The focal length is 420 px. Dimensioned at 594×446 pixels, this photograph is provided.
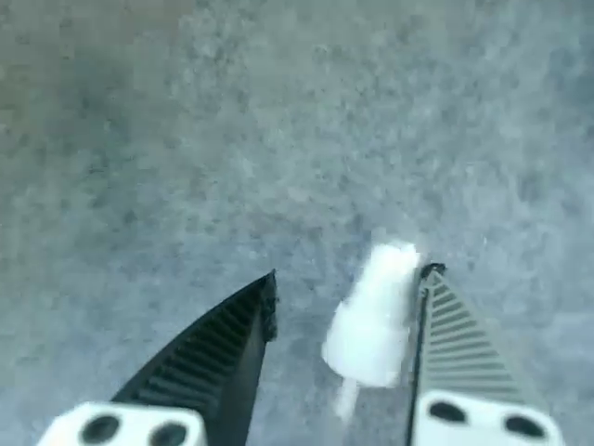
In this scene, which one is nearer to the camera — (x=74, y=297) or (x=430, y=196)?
(x=430, y=196)

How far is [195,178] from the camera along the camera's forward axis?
15.3cm

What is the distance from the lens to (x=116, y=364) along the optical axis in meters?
0.172

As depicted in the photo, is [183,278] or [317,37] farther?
[183,278]

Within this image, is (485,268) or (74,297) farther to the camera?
(74,297)

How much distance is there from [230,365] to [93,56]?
0.442ft

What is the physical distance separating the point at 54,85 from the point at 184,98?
0.062 m

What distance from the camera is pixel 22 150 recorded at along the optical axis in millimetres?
179

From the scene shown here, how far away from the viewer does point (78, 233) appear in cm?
17.3

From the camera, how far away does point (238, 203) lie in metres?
0.148

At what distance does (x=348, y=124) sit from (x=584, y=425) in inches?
4.33

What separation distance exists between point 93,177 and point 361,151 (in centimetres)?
10.8

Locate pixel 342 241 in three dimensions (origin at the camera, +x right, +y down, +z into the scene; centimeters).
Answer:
(1.5, 0.6, 13.6)

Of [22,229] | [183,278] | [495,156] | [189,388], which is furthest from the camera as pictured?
[22,229]

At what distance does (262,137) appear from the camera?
14.3cm

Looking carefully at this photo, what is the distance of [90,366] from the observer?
0.580ft

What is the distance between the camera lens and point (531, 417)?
71 mm

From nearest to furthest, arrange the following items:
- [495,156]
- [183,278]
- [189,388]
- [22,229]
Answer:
[189,388], [495,156], [183,278], [22,229]

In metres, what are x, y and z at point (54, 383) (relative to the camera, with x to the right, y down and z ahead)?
(-0.107, 0.071, 0.185)

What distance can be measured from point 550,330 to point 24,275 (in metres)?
0.203

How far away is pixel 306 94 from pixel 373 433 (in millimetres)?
113

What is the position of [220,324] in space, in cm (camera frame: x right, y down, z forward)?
(-2.0, 2.7, 10.9)

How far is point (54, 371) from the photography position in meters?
0.184
